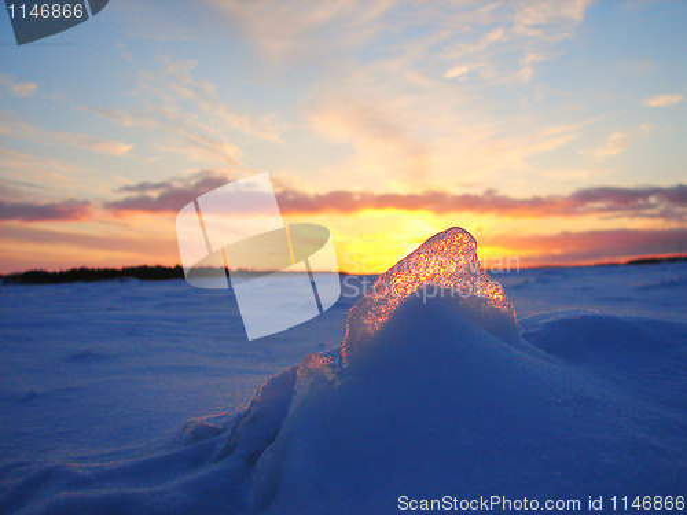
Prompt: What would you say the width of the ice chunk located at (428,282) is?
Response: Maybe 16.0cm.

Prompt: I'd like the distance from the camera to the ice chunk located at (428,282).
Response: Roughly 57.7cm.

